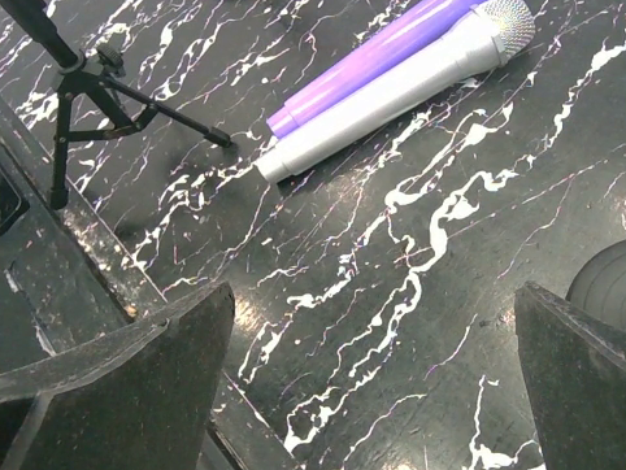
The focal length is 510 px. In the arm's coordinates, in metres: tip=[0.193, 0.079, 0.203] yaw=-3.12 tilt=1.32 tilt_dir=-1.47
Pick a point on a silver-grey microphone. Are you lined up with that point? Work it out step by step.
Silver-grey microphone: at (395, 92)
Where the gripper would land if lowered vertically: (465, 386)
Error right in the image ~ -0.032 m
Error up in the image ~ 0.209 m
Image right, in the arm's axes = (cos(yaw), sin(yaw)) = (cos(-3.12), sin(-3.12)) = (-1.000, -0.022)
Image up, in the arm's axes = (-sin(yaw), cos(yaw)) = (0.022, -1.000)
Move = error right * image right + error up * image up = -0.032 * (-1.000, -0.022) + 0.209 * (0.022, -1.000) = (0.037, -0.208) m
Goal = tip + move = (0.193, 0.079) + (0.037, -0.208) = (0.230, -0.129) m
Distance to move = sqrt(0.037**2 + (-0.208)**2) = 0.211 m
Lined up (within 0.02 m)? 0.211 >= 0.02, so no
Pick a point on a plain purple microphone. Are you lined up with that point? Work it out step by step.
Plain purple microphone: at (395, 38)
Where the gripper would land if lowered vertically: (465, 386)
Error right in the image ~ -0.029 m
Error up in the image ~ 0.259 m
Image right, in the arm's axes = (cos(yaw), sin(yaw)) = (cos(-3.12), sin(-3.12)) = (-1.000, -0.022)
Image up, in the arm's axes = (-sin(yaw), cos(yaw)) = (0.022, -1.000)
Move = error right * image right + error up * image up = -0.029 * (-1.000, -0.022) + 0.259 * (0.022, -1.000) = (0.035, -0.258) m
Goal = tip + move = (0.193, 0.079) + (0.035, -0.258) = (0.228, -0.179) m
Distance to move = sqrt(0.035**2 + (-0.258)**2) = 0.260 m
Lined up (within 0.02 m)? 0.260 >= 0.02, so no
